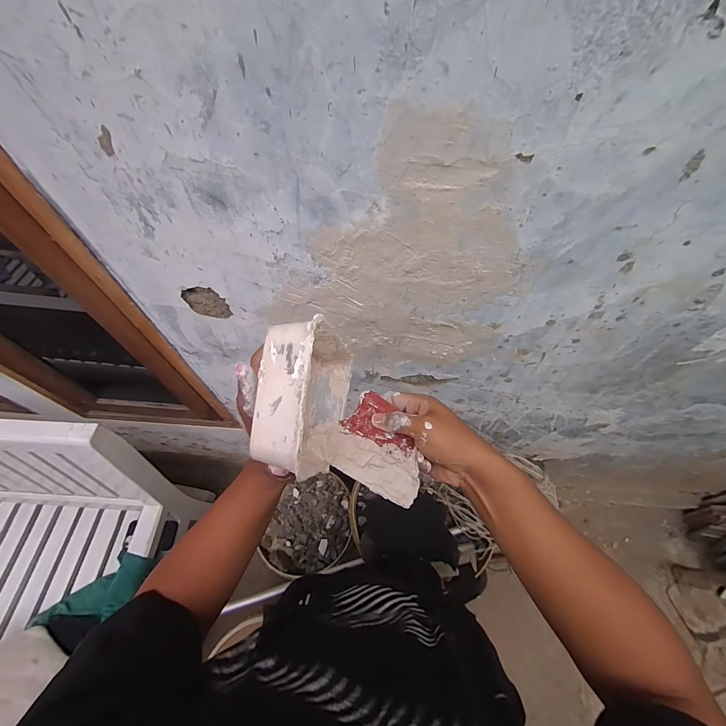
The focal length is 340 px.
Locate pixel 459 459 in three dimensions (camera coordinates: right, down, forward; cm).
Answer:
(9.5, 9.5, 33.8)

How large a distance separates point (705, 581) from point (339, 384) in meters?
1.728

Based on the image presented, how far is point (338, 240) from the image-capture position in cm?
41.1

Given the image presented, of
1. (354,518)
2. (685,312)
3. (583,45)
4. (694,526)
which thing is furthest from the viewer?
(694,526)

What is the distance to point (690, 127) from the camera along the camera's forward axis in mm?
287

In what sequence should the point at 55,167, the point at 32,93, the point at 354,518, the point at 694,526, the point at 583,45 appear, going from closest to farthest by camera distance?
the point at 583,45
the point at 32,93
the point at 55,167
the point at 354,518
the point at 694,526

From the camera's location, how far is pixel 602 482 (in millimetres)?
1280

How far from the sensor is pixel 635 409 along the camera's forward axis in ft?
2.428

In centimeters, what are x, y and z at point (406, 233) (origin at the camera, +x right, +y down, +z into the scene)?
(5.0, -14.9, 39.6)

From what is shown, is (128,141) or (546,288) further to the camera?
(546,288)

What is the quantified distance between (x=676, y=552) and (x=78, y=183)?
7.047 ft

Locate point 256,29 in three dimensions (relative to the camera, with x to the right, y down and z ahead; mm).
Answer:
(-79, -247, 254)

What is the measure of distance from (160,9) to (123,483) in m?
1.280

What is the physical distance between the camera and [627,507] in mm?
1367

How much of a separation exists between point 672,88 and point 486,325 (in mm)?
309

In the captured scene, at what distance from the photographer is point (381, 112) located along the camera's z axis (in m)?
0.294

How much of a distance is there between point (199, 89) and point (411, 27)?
17.8 centimetres

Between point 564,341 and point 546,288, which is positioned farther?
point 564,341

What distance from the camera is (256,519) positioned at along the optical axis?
1.200ft

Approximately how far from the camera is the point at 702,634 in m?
1.254

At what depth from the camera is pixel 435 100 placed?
284mm

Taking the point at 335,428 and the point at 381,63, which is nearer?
the point at 381,63

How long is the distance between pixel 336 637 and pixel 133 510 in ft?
3.307
